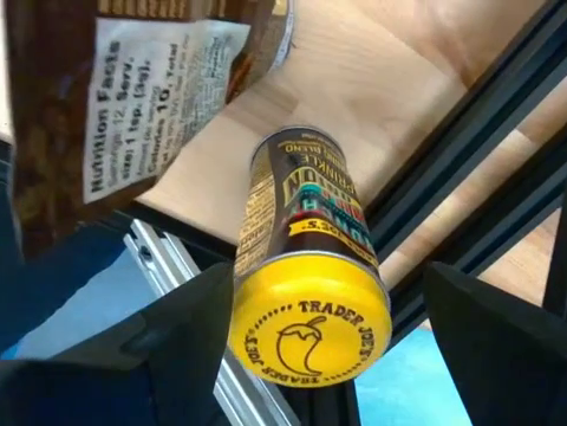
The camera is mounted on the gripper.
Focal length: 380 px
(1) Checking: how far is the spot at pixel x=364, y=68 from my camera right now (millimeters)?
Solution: 169
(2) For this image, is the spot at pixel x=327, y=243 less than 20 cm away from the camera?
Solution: yes
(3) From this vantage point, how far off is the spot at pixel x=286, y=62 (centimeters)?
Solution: 16.8
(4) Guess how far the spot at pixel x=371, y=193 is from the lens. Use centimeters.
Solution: 20.8
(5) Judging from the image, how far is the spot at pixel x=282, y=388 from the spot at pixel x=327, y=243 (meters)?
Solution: 0.110
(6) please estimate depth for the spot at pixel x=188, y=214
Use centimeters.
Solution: 21.7
